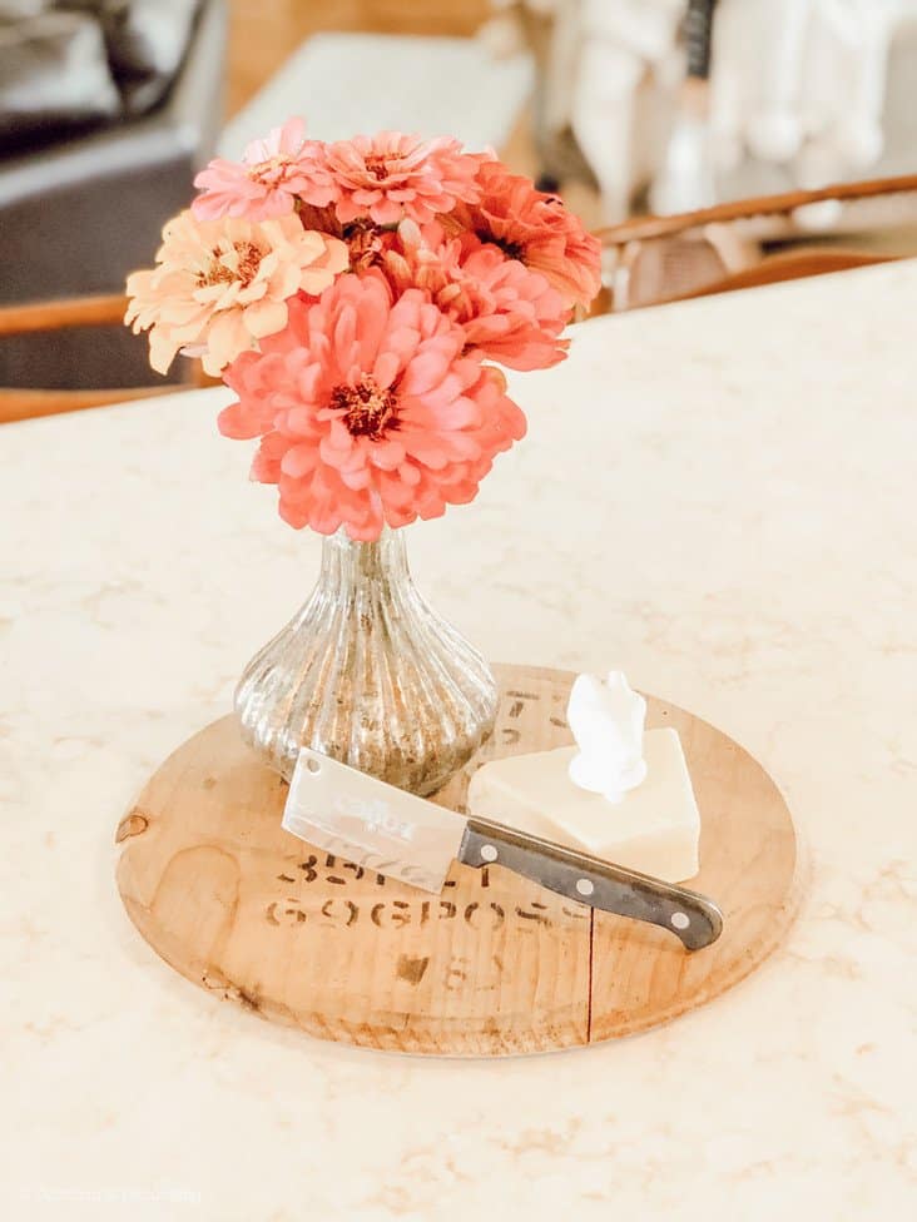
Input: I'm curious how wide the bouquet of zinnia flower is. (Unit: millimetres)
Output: 156
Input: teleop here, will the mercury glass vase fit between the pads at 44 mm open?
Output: no
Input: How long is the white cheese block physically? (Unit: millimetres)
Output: 89
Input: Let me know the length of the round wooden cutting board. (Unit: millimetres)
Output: 252
